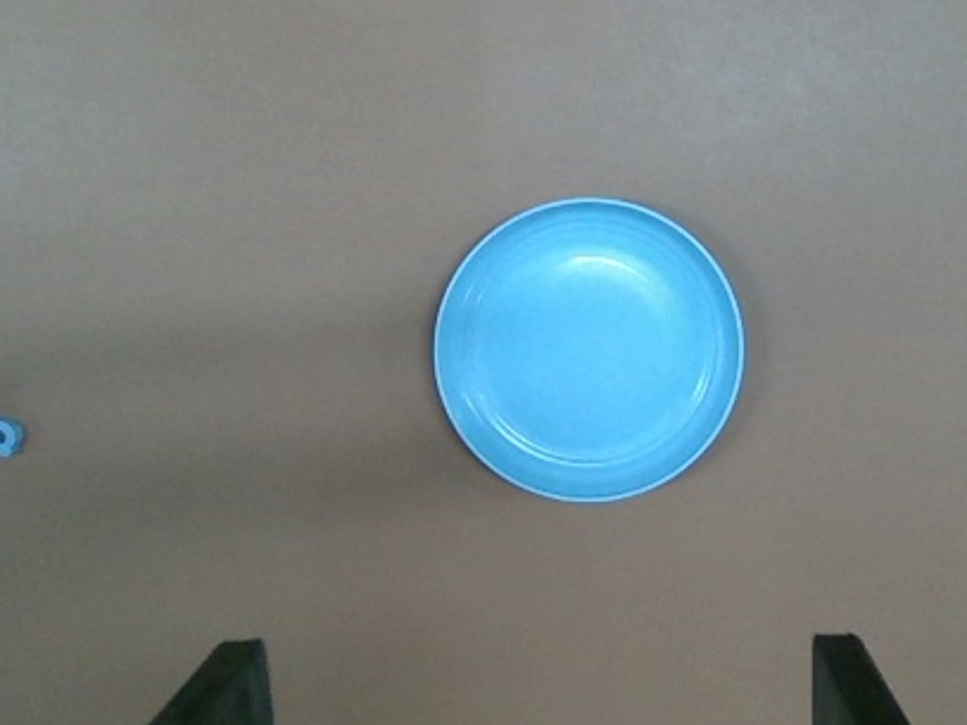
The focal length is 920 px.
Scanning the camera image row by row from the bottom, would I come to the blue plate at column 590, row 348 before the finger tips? no
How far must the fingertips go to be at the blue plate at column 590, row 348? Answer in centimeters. 44.6 centimeters
